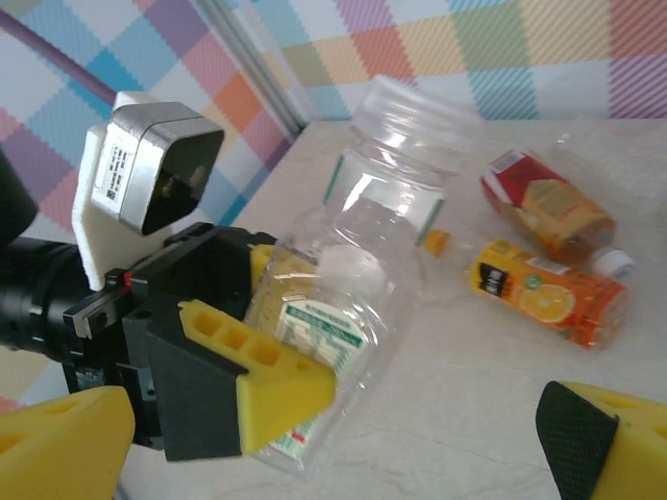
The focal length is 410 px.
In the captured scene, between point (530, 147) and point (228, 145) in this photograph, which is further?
point (228, 145)

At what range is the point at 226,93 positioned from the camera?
0.80 metres

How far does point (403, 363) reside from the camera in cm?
45.6

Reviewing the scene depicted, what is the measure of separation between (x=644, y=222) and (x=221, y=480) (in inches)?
21.43

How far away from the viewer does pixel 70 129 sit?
0.63 metres

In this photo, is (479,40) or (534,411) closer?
(534,411)

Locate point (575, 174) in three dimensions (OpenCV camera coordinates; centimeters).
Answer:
(29.1, -9.1, 47.8)

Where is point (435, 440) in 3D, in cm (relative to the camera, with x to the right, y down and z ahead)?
(10.3, 18.2, 39.3)

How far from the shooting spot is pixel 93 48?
24.62 inches

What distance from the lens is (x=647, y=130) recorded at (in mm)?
476

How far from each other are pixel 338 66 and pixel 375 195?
2.134ft

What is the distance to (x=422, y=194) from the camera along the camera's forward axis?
13.8 cm

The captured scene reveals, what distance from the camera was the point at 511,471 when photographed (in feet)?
1.14

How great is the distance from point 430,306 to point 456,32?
0.36 m

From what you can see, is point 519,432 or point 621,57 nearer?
point 519,432

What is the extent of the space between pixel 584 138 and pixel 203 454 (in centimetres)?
55.0

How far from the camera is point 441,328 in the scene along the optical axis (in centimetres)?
45.8
